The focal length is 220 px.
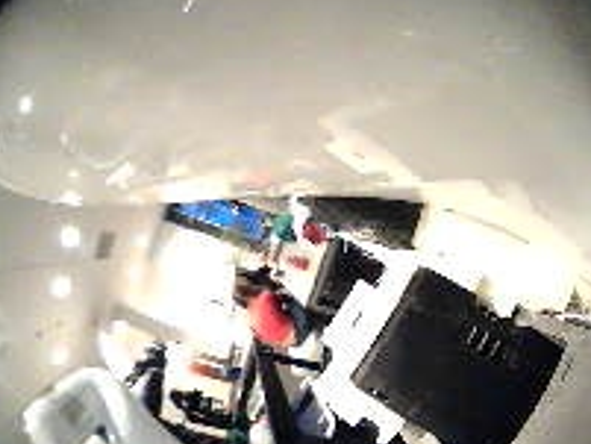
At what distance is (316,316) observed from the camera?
1.887 m

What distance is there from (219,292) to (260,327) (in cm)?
389.1

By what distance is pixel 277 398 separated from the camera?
66.3 centimetres

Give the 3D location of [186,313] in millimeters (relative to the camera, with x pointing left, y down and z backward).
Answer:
(2657, 2072, -4753)

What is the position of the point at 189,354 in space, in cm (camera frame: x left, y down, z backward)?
(261.5, 301.9, -442.8)

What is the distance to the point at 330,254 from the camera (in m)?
1.321

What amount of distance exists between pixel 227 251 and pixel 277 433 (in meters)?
5.584

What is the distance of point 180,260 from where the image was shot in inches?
200.09

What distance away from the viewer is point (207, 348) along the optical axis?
15.021ft

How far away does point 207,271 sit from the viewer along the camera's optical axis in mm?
5201

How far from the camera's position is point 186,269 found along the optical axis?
5059mm

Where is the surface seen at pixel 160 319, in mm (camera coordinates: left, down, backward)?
(3280, 2149, -4508)

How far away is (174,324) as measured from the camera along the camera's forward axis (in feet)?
15.016

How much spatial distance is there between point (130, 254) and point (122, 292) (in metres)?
0.910

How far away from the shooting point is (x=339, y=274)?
232.5 centimetres
